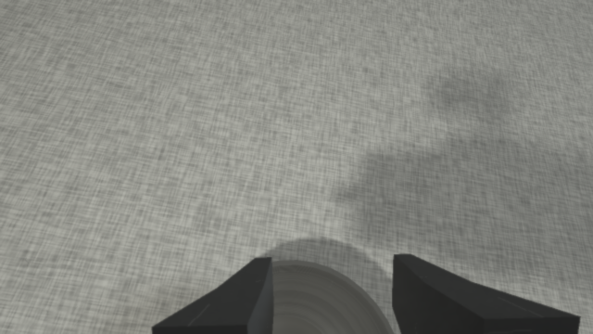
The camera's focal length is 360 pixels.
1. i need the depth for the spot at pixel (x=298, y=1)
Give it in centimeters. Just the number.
37.6
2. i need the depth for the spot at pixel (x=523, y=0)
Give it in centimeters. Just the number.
44.4
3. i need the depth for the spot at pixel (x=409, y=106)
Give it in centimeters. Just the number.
33.7
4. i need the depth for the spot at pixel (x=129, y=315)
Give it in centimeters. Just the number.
22.3
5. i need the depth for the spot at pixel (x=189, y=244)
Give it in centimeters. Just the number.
24.8
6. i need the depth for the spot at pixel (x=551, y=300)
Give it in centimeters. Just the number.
27.3
